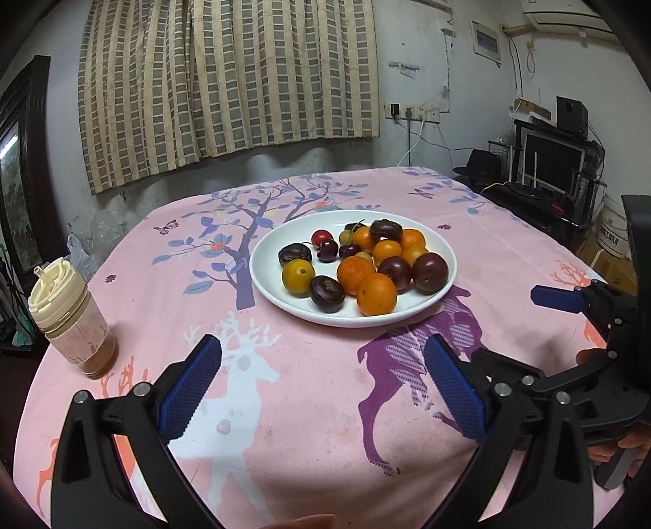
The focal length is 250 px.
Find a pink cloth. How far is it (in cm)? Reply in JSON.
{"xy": [310, 419], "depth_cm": 16.4}
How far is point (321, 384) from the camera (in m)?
0.19
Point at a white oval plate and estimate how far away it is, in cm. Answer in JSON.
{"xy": [265, 267], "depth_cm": 30.7}
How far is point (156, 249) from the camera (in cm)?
40.3
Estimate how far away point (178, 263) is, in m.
0.36
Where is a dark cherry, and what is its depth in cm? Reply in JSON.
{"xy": [394, 267], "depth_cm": 25.6}
